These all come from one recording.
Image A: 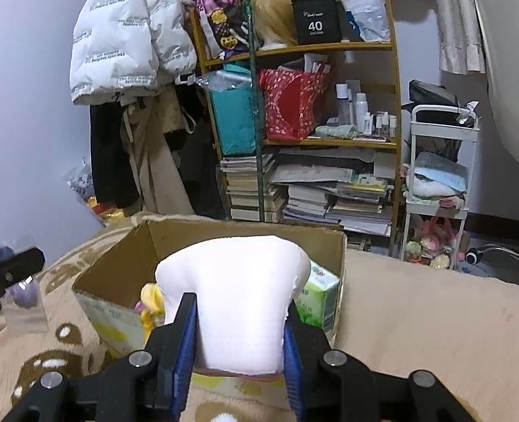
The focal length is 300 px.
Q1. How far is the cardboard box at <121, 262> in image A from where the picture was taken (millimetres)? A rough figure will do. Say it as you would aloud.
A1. Three hundred twenty millimetres

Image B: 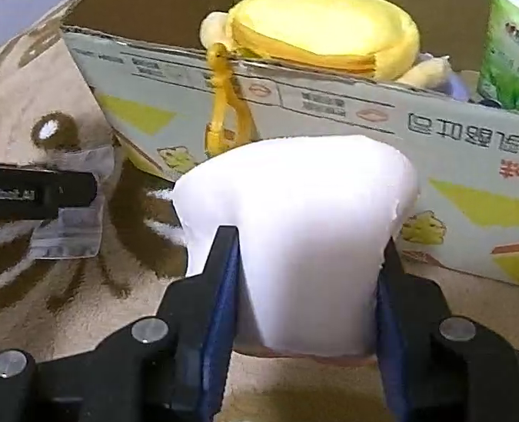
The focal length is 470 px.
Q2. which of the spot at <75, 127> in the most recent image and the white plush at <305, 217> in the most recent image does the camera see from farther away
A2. The spot at <75, 127> in the most recent image

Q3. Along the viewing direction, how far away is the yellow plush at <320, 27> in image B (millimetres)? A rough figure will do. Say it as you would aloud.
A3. One hundred eighty-three millimetres

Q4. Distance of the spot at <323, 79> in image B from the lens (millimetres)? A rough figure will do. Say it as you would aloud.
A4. One hundred forty-eight millimetres

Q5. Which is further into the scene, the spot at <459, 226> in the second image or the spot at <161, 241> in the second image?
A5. The spot at <161, 241> in the second image

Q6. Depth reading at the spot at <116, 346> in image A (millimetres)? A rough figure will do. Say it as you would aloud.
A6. Two hundred seventy-three millimetres

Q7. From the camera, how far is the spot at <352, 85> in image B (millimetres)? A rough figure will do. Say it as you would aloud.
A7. One hundred forty-four millimetres

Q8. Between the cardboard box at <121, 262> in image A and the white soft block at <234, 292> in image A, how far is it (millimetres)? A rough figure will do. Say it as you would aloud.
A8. Two hundred fifty-eight millimetres

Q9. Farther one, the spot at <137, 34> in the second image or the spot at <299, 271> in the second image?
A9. The spot at <137, 34> in the second image

